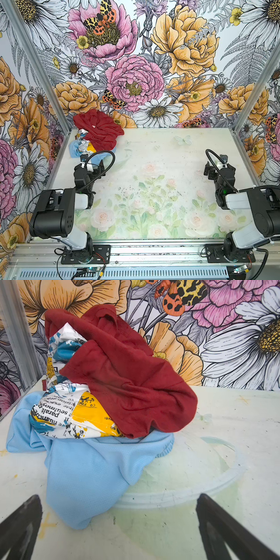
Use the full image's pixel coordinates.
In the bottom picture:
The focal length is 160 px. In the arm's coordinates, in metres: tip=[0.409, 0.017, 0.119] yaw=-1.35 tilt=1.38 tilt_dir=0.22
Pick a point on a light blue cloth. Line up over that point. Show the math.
Light blue cloth: at (86, 473)
Where the gripper would land: (115, 558)
Gap right in the image ~ -0.037 m
Gap up in the image ~ 0.065 m
Image right, in the arm's axes = (cos(yaw), sin(yaw)) = (cos(-1.35), sin(-1.35)) = (0.219, -0.976)
Image up, in the arm's axes = (-sin(yaw), cos(yaw)) = (0.976, 0.219)
Move = gap right * image right + gap up * image up = -0.037 * (0.219, -0.976) + 0.065 * (0.976, 0.219) = (0.055, 0.050) m
Target = tip + move = (0.409, 0.017) + (0.055, 0.050) = (0.464, 0.067) m
Distance to move = sqrt(0.055**2 + 0.050**2) = 0.074 m
Lined up already (within 0.02 m)? 0.074 >= 0.02, so no
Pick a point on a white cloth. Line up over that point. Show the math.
White cloth: at (61, 415)
Where the gripper would land: (115, 558)
Gap right in the image ~ -0.068 m
Gap up in the image ~ 0.104 m
Image right, in the arm's axes = (cos(yaw), sin(yaw)) = (cos(-1.35), sin(-1.35)) = (0.219, -0.976)
Image up, in the arm's axes = (-sin(yaw), cos(yaw)) = (0.976, 0.219)
Move = gap right * image right + gap up * image up = -0.068 * (0.219, -0.976) + 0.104 * (0.976, 0.219) = (0.087, 0.089) m
Target = tip + move = (0.409, 0.017) + (0.087, 0.089) = (0.496, 0.106) m
Distance to move = sqrt(0.087**2 + 0.089**2) = 0.124 m
Lined up already (within 0.02 m)? 0.124 >= 0.02, so no
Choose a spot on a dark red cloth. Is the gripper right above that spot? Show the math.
Dark red cloth: at (127, 376)
Where the gripper would land: (115, 558)
Gap right in the image ~ 0.011 m
Gap up in the image ~ 0.163 m
Image right, in the arm's axes = (cos(yaw), sin(yaw)) = (cos(-1.35), sin(-1.35)) = (0.219, -0.976)
Image up, in the arm's axes = (-sin(yaw), cos(yaw)) = (0.976, 0.219)
Move = gap right * image right + gap up * image up = 0.011 * (0.219, -0.976) + 0.163 * (0.976, 0.219) = (0.161, 0.025) m
Target = tip + move = (0.409, 0.017) + (0.161, 0.025) = (0.570, 0.042) m
Distance to move = sqrt(0.161**2 + 0.025**2) = 0.163 m
Lined up (within 0.02 m)? 0.163 >= 0.02, so no
